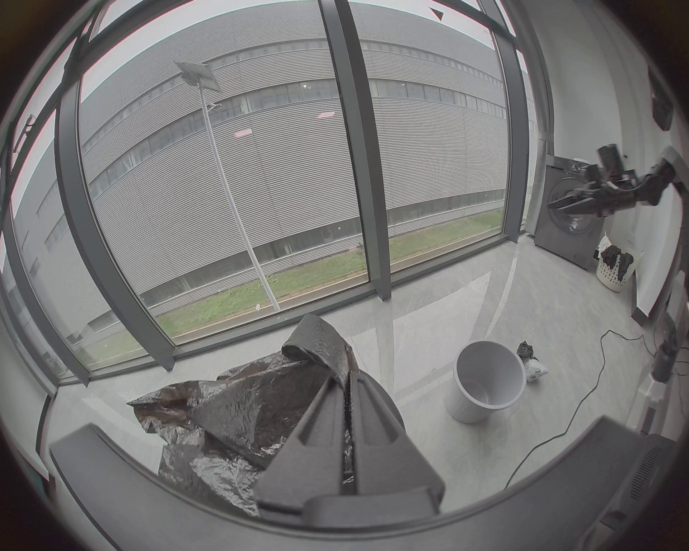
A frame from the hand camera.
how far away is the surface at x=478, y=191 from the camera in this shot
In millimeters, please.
It's 1156 mm away.
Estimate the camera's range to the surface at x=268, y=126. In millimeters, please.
618 mm from the camera.
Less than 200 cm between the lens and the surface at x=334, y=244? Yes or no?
Yes
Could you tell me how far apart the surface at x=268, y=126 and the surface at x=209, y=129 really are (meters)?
About 0.26 m apart.
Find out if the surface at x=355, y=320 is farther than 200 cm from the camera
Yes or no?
No
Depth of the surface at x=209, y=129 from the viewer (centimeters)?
Maybe 53 cm.
